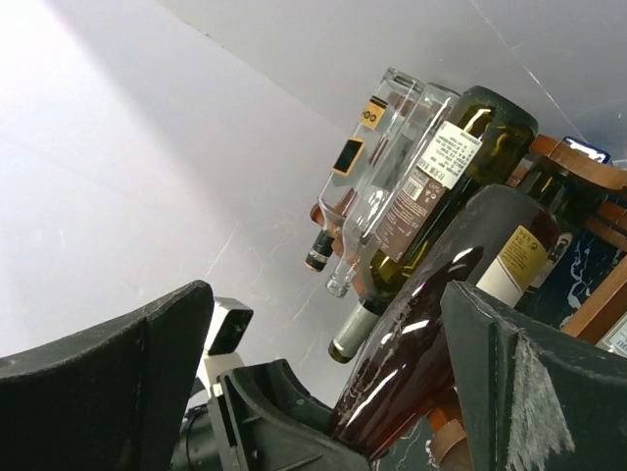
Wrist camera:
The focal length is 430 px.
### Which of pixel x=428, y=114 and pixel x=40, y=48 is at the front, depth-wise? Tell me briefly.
Closer: pixel x=428, y=114

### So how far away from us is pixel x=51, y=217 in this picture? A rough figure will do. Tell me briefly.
The camera is 26 inches from pixel x=51, y=217.

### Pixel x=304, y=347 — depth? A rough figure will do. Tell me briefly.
About 32 inches.

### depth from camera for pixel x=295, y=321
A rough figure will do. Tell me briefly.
Somewhere near 32 inches.

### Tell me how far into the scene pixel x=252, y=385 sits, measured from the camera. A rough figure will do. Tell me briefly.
It's 12 inches away.

